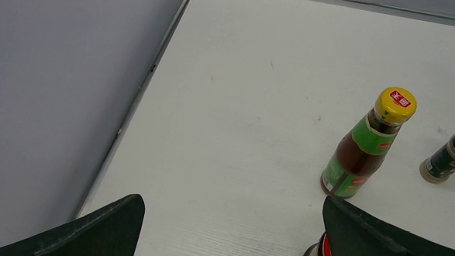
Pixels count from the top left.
Operator: Sideways, where's the green label seen at column 373, row 142 compared to the fingertips?
Robot: Should be 127 mm right.
Operator: Is the green label seen at column 373, row 142 beyond where the jaws end up after a 56 mm advance along their pointing direction? (yes/no)
Robot: yes
